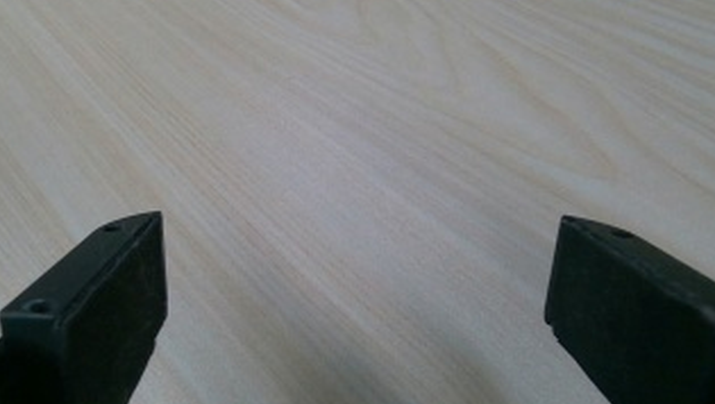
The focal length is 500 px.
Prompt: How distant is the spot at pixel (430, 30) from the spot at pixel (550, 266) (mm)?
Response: The distance from the spot at pixel (550, 266) to the spot at pixel (430, 30) is 99 mm.

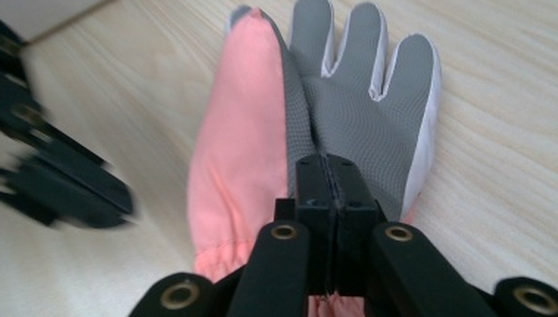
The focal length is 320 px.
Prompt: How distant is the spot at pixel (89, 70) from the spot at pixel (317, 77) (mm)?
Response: The distance from the spot at pixel (317, 77) to the spot at pixel (89, 70) is 160 mm.

